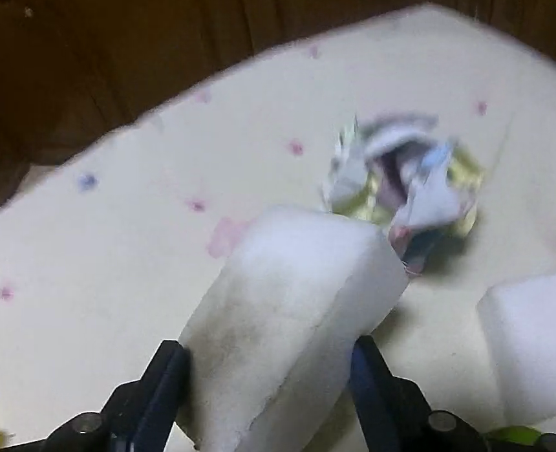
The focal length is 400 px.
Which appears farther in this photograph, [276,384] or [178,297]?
[178,297]

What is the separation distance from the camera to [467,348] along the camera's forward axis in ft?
0.473

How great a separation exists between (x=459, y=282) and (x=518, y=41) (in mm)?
670

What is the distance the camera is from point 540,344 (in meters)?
0.128

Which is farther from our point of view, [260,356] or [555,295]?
[555,295]

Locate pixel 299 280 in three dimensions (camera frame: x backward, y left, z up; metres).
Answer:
(-0.110, -0.006, -0.015)

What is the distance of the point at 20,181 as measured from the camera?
3.681 ft

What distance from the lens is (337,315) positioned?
0.103 meters

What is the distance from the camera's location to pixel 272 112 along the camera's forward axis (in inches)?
9.06

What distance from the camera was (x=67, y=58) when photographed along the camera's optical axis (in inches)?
30.64

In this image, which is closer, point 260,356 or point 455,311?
point 260,356

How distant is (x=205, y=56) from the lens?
2.478 ft

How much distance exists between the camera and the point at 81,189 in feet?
0.705

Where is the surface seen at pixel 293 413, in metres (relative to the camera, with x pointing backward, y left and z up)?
(-0.102, -0.005, -0.052)

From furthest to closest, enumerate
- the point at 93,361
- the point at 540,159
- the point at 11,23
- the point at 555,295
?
the point at 11,23
the point at 540,159
the point at 93,361
the point at 555,295

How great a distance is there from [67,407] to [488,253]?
0.664ft

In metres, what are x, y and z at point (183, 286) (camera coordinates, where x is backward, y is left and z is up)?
(-0.173, 0.042, -0.027)

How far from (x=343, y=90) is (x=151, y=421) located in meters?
0.211

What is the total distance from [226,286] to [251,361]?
0.089ft

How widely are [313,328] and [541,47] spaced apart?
771mm

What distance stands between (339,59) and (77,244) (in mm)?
200

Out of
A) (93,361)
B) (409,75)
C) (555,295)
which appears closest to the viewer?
(555,295)

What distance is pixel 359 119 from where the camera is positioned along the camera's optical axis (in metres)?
0.219
